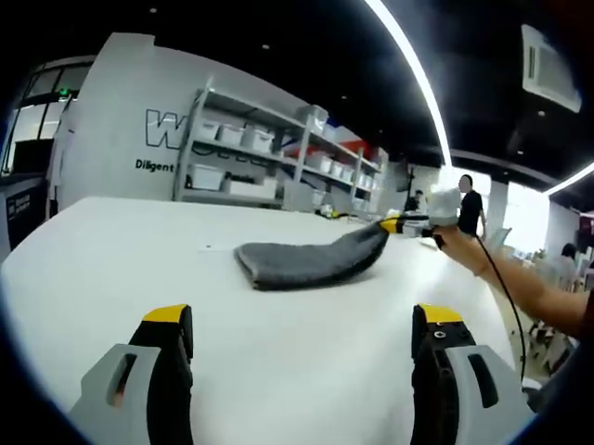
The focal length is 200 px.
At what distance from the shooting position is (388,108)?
3.15 meters

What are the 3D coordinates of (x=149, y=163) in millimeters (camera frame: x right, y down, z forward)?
(-1831, -711, 1792)

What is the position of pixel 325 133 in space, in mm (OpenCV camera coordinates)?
(399, -1463, 2986)

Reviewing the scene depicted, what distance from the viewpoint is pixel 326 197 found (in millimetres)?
3366

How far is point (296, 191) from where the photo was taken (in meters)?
2.44

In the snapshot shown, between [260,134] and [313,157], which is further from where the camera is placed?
[313,157]

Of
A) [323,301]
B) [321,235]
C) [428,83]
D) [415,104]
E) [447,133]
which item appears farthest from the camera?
[447,133]

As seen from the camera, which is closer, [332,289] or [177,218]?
[332,289]

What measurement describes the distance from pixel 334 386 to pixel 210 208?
89.2cm

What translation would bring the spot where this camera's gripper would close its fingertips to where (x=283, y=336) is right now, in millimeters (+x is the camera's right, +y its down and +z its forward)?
(-16, 72, 61)

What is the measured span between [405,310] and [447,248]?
16.2 centimetres

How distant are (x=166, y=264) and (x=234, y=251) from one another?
0.527ft

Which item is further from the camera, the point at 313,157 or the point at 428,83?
the point at 313,157

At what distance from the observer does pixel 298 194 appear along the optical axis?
8.073ft

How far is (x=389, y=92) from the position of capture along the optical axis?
2.59 m

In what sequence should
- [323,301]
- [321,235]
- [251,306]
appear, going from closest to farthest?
[251,306], [323,301], [321,235]

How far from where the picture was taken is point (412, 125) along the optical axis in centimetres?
351.7

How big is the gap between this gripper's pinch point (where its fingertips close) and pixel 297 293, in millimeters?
174

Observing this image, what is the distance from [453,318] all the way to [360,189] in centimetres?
499.5

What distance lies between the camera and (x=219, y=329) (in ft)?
0.56

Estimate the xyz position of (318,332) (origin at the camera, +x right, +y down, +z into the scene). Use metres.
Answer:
(0.021, 0.127, 0.201)

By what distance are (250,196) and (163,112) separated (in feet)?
5.39

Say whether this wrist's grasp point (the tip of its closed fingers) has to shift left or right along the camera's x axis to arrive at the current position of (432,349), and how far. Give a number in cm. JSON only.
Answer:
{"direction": "right", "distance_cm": 6.2}

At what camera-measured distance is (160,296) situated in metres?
0.18

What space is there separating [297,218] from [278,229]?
0.39 meters

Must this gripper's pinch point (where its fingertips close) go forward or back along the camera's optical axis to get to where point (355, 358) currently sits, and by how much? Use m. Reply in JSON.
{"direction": "forward", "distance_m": 0.038}

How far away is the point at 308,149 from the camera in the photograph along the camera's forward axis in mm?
3585
